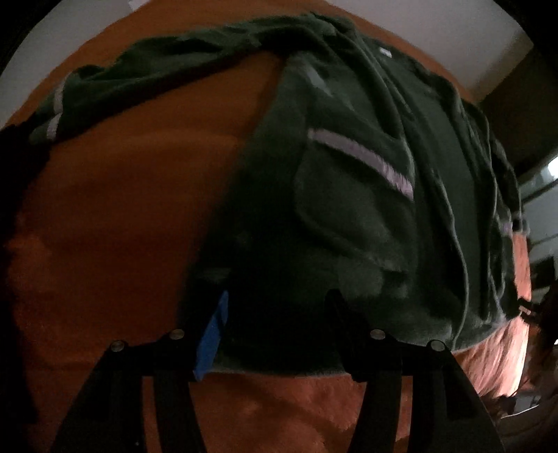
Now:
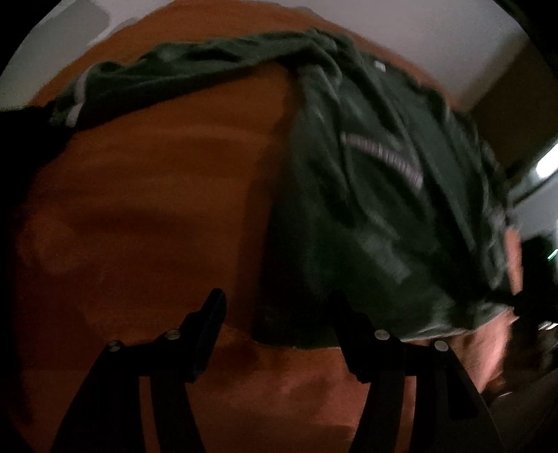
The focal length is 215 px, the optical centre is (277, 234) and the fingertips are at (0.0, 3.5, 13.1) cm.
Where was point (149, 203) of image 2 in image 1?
[128, 216]
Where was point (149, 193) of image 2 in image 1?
[128, 205]
